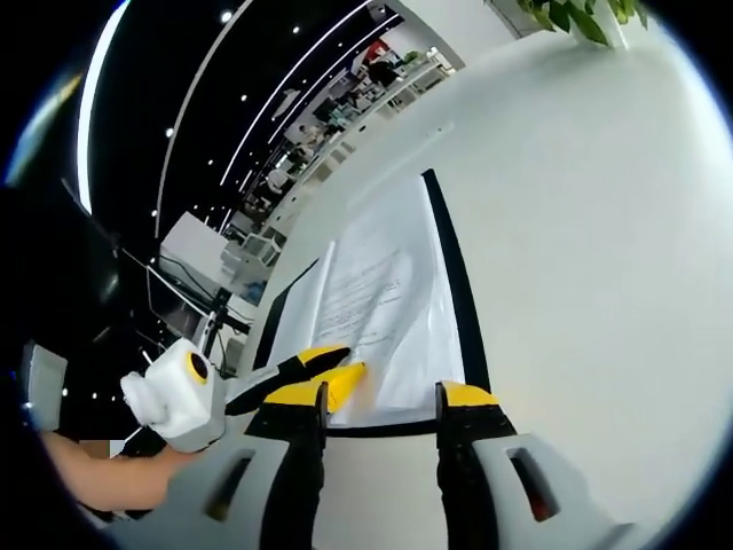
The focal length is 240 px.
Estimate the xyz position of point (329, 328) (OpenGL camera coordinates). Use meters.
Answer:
(-0.054, -0.055, -0.271)

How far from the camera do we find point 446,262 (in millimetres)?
194

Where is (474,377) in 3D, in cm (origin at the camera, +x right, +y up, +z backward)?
(5.8, -5.7, -12.7)

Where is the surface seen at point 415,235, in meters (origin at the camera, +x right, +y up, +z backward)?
(0.040, 0.047, -0.247)

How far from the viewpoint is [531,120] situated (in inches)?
7.89

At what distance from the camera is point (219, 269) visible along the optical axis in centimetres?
365.4

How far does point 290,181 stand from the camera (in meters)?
4.253

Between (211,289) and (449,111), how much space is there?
4631 mm

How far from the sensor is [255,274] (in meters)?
3.526

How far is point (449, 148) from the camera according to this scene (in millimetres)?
314

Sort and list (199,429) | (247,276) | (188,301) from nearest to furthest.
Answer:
(199,429) → (188,301) → (247,276)

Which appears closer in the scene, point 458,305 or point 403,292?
point 458,305

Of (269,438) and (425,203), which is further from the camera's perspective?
(425,203)

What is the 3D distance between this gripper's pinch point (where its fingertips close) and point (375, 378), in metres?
0.054

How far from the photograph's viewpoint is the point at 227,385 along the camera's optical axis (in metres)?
0.184

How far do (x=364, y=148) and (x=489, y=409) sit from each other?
93.8 cm

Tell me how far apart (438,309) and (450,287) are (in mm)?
22

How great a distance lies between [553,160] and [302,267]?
0.506m

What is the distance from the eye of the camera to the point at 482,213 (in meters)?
0.197

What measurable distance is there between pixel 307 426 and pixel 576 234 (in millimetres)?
182

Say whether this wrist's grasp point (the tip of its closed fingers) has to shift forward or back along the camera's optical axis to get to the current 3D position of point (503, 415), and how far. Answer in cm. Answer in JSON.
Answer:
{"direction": "back", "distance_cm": 5.4}

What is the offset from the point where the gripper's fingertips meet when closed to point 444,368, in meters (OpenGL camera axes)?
(0.039, 0.007, -0.014)

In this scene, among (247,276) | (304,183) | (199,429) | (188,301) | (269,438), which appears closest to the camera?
(269,438)

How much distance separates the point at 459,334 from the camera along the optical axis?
14.9 centimetres

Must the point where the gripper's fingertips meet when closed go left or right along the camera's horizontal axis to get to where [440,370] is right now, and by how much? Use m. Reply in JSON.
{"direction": "right", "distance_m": 0.036}

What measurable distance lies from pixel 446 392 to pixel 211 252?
4.735 metres

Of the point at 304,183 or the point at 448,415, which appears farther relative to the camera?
the point at 304,183
